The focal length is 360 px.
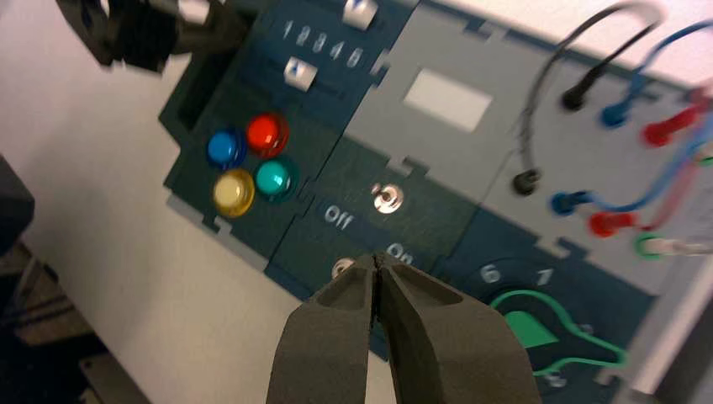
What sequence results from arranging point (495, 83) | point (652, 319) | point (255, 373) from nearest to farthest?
point (652, 319) → point (495, 83) → point (255, 373)

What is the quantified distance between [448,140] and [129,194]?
33.7cm

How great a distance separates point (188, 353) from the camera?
13.27 inches

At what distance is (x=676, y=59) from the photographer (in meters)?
0.210

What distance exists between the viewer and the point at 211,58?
0.279 metres

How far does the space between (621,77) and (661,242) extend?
0.094 m

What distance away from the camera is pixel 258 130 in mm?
247

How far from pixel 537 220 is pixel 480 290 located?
2.04 inches

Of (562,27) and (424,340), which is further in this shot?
(562,27)

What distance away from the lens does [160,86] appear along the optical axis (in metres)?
0.386

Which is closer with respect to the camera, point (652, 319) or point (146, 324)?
point (652, 319)

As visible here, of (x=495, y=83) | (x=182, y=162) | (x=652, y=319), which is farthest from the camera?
(x=182, y=162)

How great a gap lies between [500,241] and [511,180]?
37 millimetres

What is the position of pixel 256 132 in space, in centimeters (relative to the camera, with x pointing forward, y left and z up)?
(24.7, 6.5, 5.0)

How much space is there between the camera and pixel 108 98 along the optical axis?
40.6 centimetres

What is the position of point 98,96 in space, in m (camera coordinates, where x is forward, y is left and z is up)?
(0.411, 0.293, 0.125)

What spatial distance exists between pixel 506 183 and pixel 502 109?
4.6 centimetres

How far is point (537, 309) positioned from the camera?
19.4cm

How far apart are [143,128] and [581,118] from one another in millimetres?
403

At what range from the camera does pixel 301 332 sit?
7.6 centimetres

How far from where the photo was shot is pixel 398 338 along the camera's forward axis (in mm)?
112

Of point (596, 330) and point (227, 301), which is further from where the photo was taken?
point (227, 301)

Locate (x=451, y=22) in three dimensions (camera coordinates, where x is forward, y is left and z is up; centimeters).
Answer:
(23.0, -6.5, 11.8)
